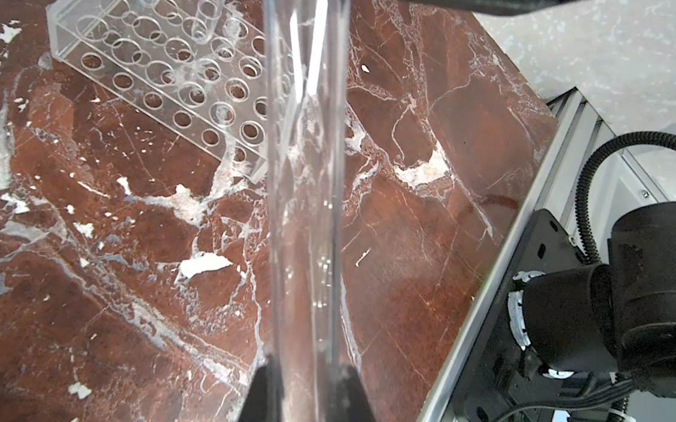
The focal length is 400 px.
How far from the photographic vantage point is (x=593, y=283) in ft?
0.910

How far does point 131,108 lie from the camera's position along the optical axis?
0.725ft

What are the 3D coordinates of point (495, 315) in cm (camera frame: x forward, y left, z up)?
(31.3, -11.2, -6.9)

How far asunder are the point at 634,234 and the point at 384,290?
14.5cm

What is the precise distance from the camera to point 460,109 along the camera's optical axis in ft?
1.251

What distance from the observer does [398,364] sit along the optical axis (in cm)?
26.8

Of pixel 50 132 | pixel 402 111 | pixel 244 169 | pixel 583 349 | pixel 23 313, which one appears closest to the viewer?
pixel 23 313

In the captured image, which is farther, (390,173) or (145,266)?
(390,173)

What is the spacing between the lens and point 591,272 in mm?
281

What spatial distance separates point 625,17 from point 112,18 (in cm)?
50.7

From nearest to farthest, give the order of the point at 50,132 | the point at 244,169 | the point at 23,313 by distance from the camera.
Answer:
the point at 23,313 → the point at 50,132 → the point at 244,169

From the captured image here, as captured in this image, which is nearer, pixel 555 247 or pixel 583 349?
pixel 583 349

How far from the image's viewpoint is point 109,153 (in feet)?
0.684

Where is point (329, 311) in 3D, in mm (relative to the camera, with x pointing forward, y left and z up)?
(92, 2, -20)

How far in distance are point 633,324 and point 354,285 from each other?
0.147m

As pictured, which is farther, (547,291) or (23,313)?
(547,291)

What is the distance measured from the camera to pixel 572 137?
472 millimetres

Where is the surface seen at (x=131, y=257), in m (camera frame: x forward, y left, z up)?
(0.202, 0.106, -0.022)

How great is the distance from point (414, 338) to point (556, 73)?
0.404 metres

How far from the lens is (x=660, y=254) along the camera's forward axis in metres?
0.226

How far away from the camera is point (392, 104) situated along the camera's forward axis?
0.335 meters

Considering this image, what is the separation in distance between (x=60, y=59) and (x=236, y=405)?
0.196 m

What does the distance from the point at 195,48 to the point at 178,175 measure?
8.5 centimetres
